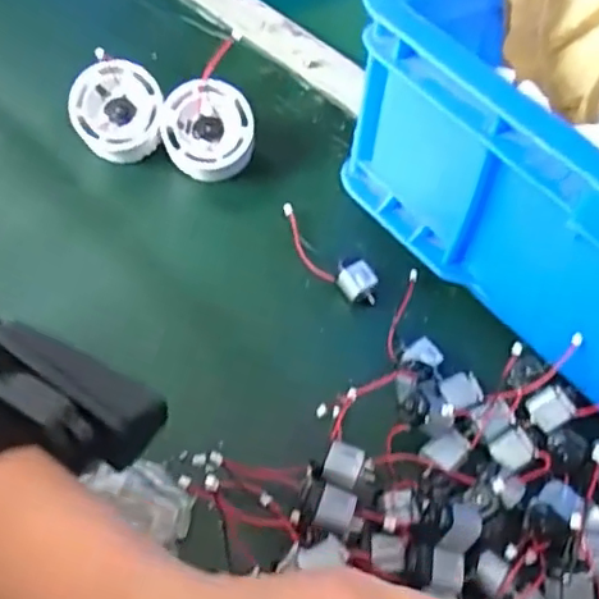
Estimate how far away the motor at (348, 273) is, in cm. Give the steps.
Opposite edges: (282, 211), (377, 284)
Physical span ≈ 6.9 cm
Span in pixels = sqrt((377 - 282)^2 + (284 - 211)^2) = 120 px
Focal length ≈ 730 px
Distance = focal length * physical span / span in pixels = 730 * 6.9 / 120 = 42.0 cm
